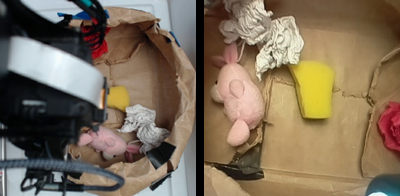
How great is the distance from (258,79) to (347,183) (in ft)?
0.435

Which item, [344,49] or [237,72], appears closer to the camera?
[237,72]

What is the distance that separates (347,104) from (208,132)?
140mm

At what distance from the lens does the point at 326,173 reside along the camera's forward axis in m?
0.238

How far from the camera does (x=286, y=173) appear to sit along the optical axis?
0.232 meters

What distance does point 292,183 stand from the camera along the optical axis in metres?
0.229

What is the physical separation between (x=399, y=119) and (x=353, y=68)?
0.067 metres

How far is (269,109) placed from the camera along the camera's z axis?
0.778 ft

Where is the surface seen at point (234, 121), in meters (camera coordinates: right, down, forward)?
(-0.056, 0.019, 0.196)

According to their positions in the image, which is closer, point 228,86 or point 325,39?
point 228,86

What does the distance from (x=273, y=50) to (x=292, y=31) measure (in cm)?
2.4

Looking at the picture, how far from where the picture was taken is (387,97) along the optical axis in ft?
0.831

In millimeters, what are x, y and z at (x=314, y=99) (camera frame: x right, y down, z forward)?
(12, 2, 220)

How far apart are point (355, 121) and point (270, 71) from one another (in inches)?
3.84

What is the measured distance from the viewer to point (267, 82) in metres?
0.238

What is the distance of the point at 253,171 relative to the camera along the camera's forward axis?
0.223 m

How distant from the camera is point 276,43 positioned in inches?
8.25

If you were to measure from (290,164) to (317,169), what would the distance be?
1.06 inches

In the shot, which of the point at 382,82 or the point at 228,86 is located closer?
the point at 228,86

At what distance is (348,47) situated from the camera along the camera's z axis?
0.259 metres

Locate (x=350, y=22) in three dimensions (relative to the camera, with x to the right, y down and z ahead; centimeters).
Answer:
(5.0, -7.8, 26.0)
